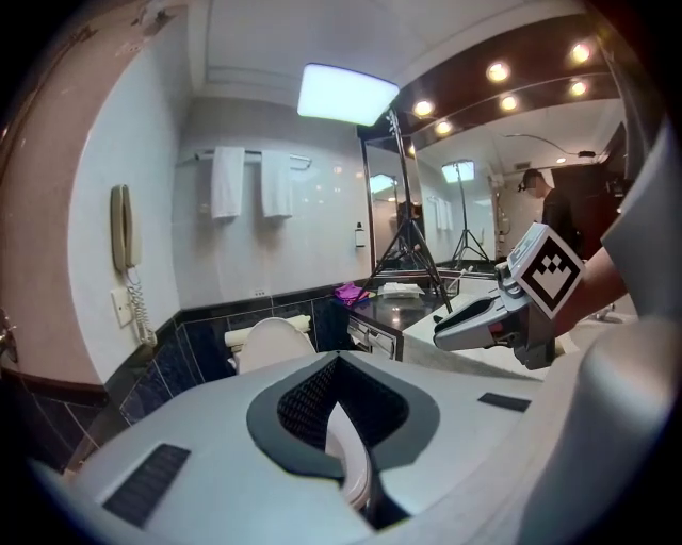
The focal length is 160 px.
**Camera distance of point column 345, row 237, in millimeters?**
Roughly 1025 millimeters from the viewpoint.

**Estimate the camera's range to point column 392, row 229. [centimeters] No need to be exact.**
Depth: 124 centimeters.

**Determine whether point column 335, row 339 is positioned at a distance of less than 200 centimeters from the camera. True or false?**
True

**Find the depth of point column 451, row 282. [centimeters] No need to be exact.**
It's roughly 87 centimeters from the lens.

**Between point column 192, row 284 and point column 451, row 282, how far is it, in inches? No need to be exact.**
My estimate is 55 inches.

